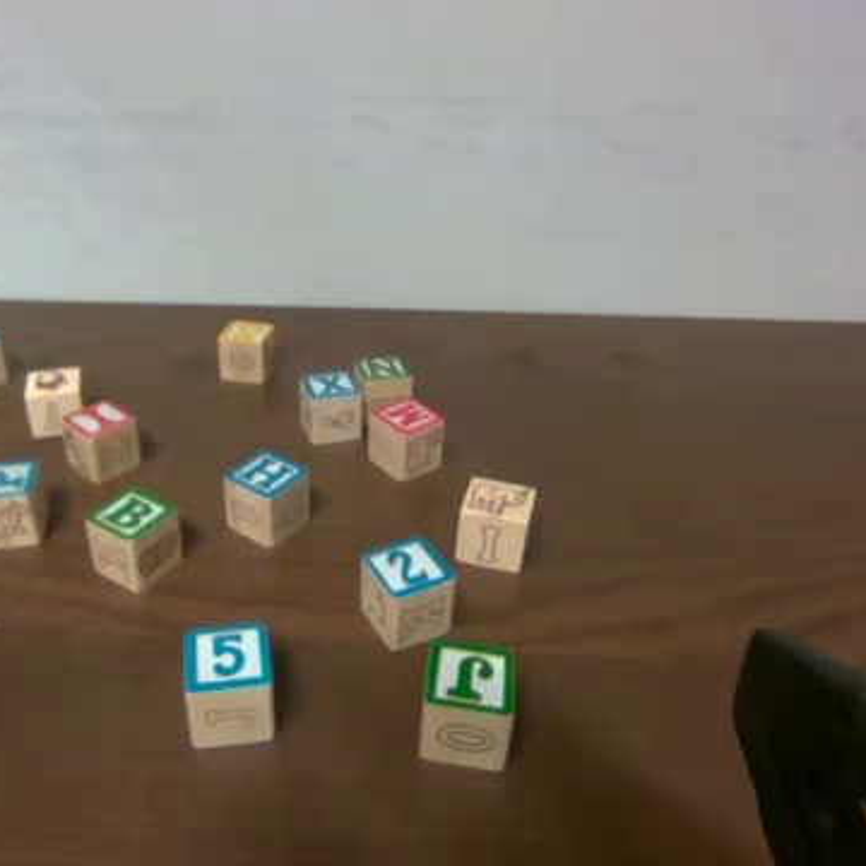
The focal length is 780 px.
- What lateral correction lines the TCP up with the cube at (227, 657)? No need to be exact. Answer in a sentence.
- For the fingers to line up with the cube at (227, 657), the hand should shift 35 millimetres left.
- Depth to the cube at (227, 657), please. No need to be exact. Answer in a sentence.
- From where the picture was taken, the cube at (227, 657) is about 276 millimetres away.
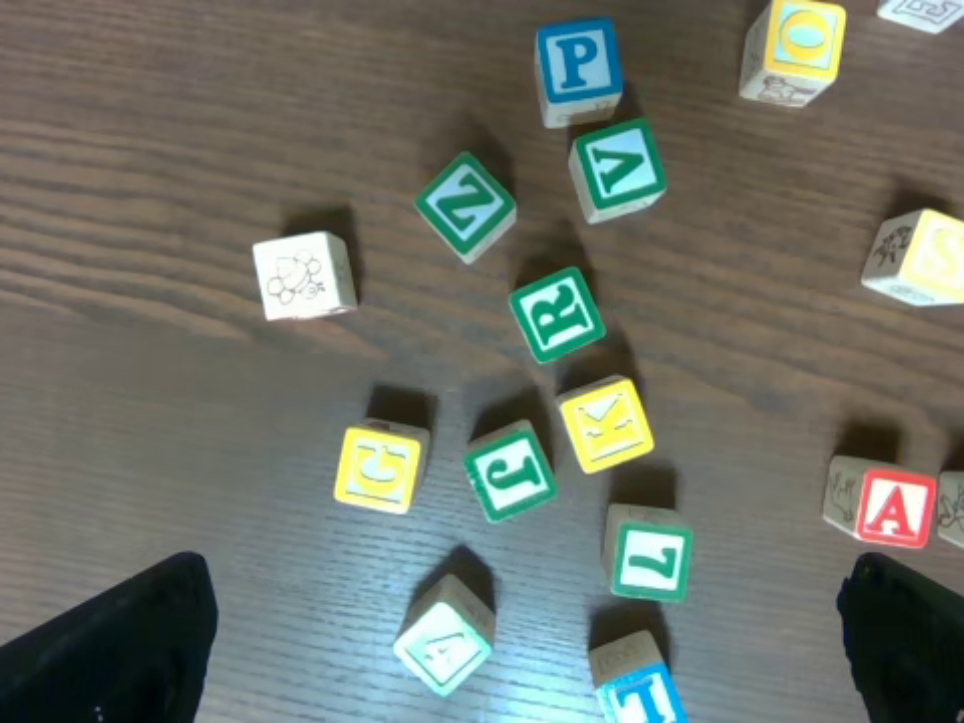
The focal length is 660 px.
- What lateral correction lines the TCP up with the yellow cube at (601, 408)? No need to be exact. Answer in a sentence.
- For the fingers to line up with the yellow cube at (601, 408), the hand should shift 31 millimetres right.
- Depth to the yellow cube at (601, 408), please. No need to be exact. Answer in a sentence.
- From where the picture was taken, the yellow cube at (601, 408) is about 256 millimetres away.
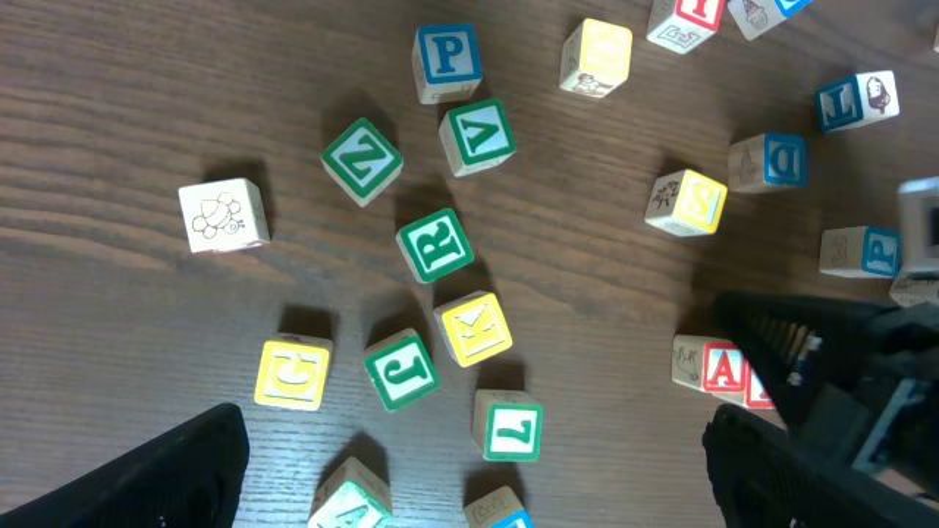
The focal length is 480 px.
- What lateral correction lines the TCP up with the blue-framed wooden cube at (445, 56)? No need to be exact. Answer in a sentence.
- For the fingers to line up with the blue-framed wooden cube at (445, 56), the hand should shift 14 millimetres left.
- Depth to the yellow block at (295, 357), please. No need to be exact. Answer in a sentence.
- From where the picture was taken, the yellow block at (295, 357) is about 224 millimetres away.
